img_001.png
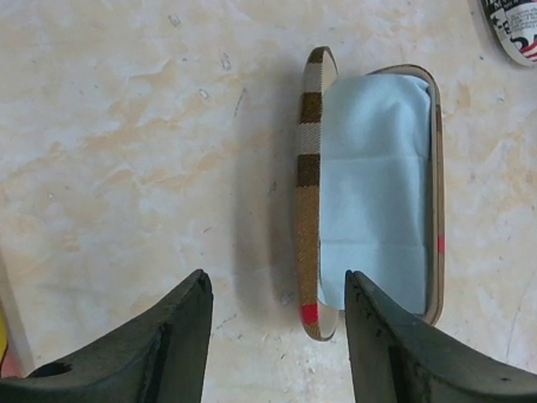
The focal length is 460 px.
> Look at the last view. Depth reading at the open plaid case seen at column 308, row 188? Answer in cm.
22.9 cm.
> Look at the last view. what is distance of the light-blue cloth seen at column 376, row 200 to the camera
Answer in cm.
26.9 cm.
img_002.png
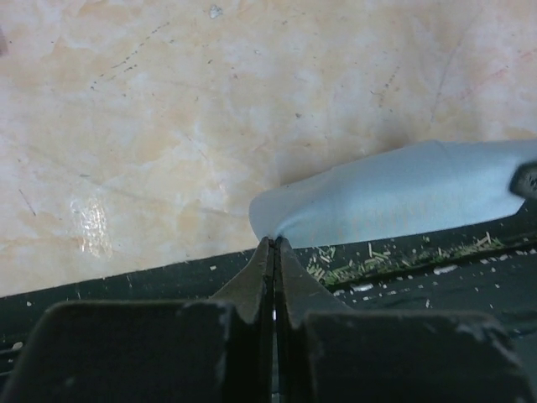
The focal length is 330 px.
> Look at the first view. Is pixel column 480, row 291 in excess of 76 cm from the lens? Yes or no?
No.
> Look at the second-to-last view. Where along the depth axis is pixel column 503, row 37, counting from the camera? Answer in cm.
33.7 cm.
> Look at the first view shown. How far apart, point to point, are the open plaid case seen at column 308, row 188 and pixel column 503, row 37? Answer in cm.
21.8 cm.
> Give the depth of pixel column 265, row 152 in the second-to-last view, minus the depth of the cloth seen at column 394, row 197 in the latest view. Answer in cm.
14.4 cm.
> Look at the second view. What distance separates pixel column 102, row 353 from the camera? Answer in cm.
3.1 cm.
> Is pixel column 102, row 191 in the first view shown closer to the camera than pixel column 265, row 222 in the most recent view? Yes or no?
No.
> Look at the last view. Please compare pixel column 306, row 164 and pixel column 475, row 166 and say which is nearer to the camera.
Pixel column 475, row 166.
